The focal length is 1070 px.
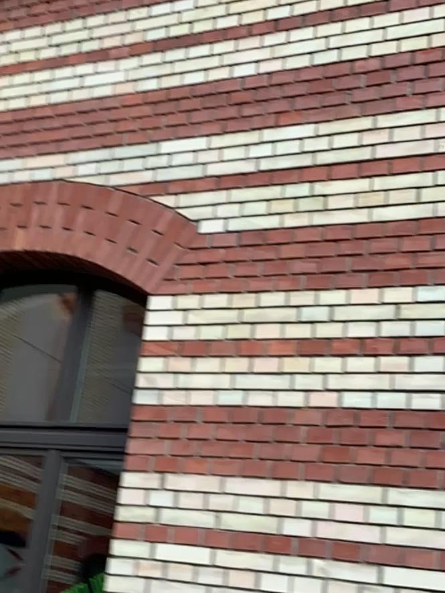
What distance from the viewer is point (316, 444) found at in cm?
409

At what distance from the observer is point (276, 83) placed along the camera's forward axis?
478 centimetres

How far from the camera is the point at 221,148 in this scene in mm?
4770

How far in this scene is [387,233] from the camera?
4.29 m

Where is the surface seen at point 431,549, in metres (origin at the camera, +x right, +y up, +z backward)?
(0.73, -0.88, -3.79)

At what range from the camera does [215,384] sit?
4.35m

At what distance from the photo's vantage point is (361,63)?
462cm

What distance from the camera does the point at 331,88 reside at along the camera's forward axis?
4.64 m

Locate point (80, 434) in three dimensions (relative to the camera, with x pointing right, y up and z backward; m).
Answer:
(-0.64, -0.62, -4.78)

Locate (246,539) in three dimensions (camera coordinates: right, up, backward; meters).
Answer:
(0.09, -0.91, -4.06)

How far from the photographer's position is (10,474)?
4933 mm

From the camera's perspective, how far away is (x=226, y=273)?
4.51 meters
